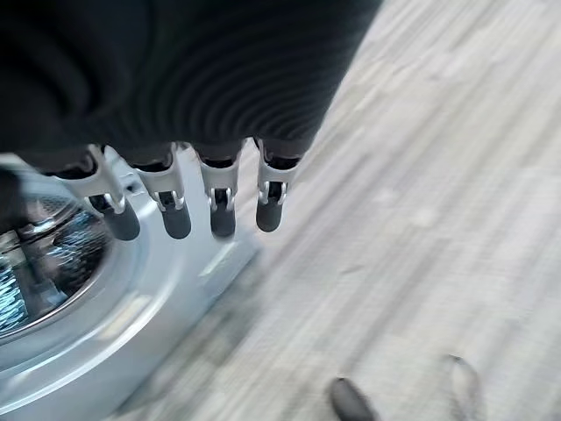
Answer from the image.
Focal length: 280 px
| the surface at (x=98, y=184) range from camera | 111 mm |
| distance from camera to the surface at (x=217, y=182) | 138 mm |
| depth to the surface at (x=166, y=211) | 161 mm |
